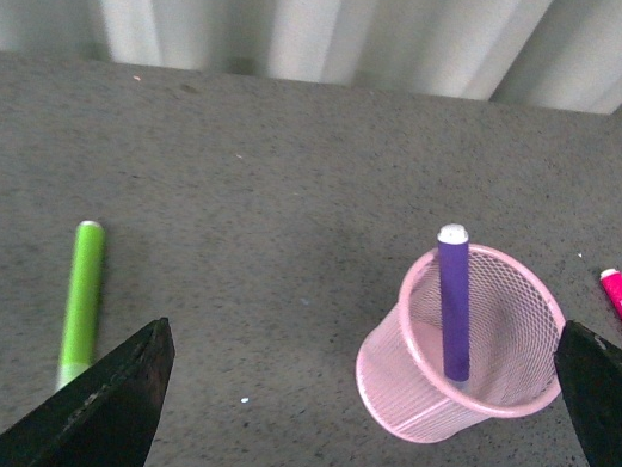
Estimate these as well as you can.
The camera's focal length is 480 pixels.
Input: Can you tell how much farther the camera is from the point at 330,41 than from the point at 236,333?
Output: approximately 12.1 cm
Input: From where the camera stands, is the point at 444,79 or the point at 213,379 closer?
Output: the point at 213,379
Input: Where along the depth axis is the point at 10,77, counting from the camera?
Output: approximately 40.1 cm
